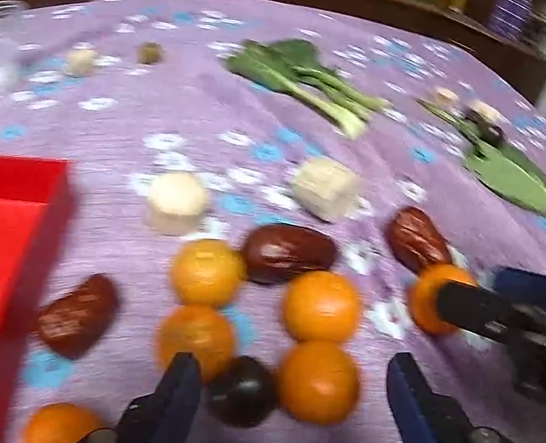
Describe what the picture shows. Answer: Small orange fruits, brown date-like fruits, pale chunks and green leaves lie on a flowered purple cloth, with a red container at the left and dark gripper parts at the lower edge.
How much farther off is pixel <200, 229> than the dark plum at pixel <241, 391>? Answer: My estimate is 84 millimeters.
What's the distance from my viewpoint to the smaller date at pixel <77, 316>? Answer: Somewhere near 145 millimeters.
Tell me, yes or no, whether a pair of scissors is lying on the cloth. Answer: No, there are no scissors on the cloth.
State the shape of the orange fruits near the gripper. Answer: Round, like small balls
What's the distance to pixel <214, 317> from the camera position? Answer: 148 millimeters, roughly.
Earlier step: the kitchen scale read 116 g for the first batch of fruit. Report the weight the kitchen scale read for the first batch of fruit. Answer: The scale read 116 g for the first batch of fruit.
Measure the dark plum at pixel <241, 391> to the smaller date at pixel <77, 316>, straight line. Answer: Straight line: 74 millimeters.
